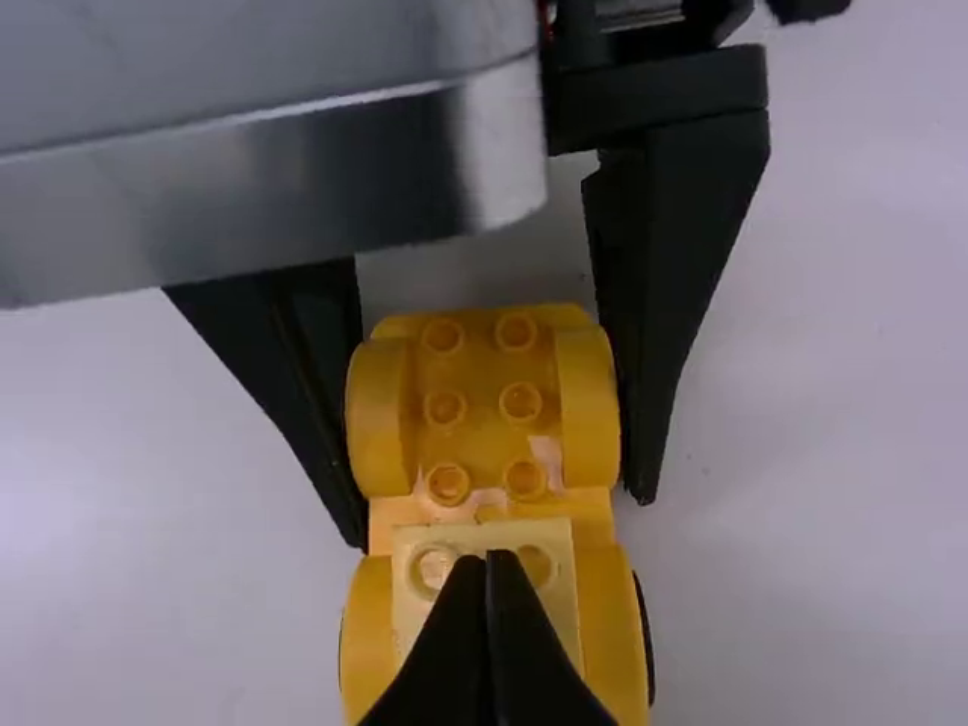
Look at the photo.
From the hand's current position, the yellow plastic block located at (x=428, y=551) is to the left.
